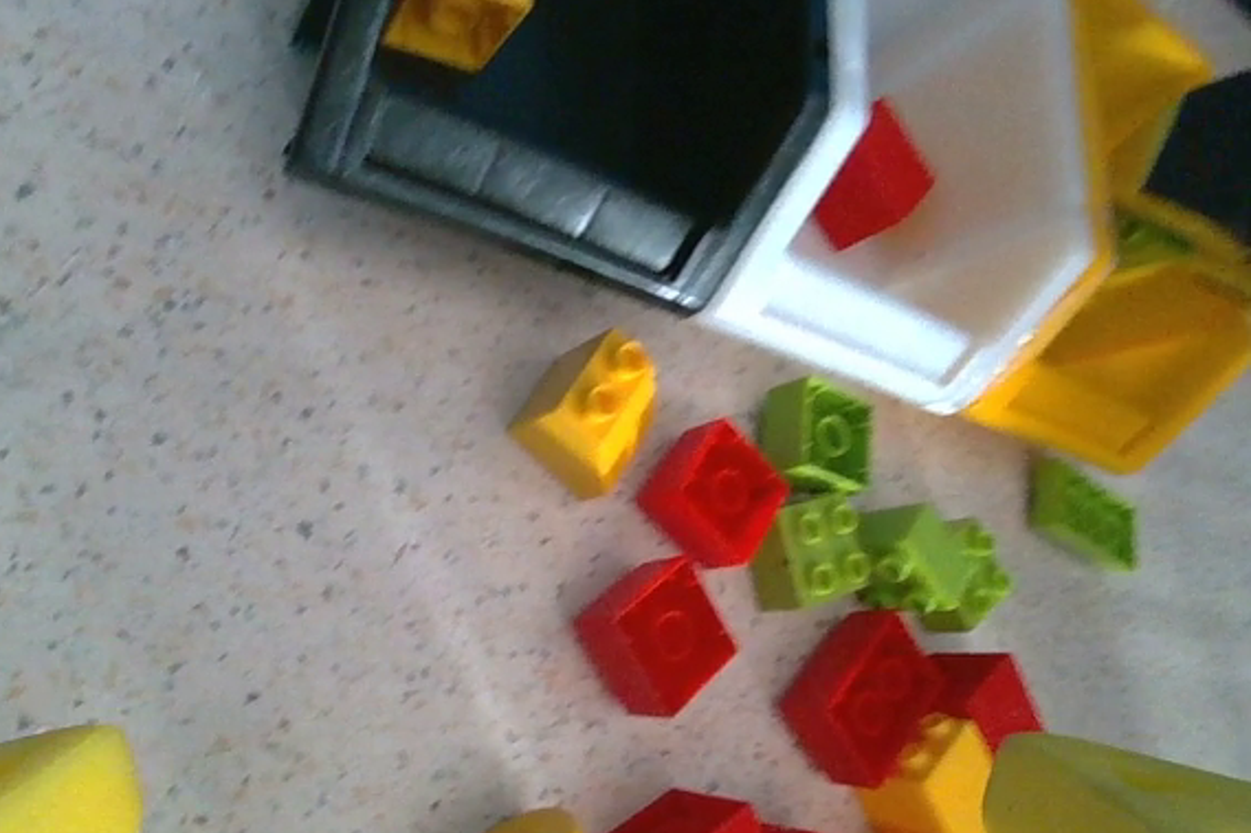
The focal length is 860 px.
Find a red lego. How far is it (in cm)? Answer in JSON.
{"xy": [715, 495], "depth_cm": 24.8}
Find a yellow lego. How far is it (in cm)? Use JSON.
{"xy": [583, 418], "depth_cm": 21.9}
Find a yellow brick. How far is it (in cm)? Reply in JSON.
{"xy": [926, 803], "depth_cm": 25.8}
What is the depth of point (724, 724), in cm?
26.0
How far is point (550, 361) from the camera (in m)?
0.252
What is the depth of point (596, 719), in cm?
23.7
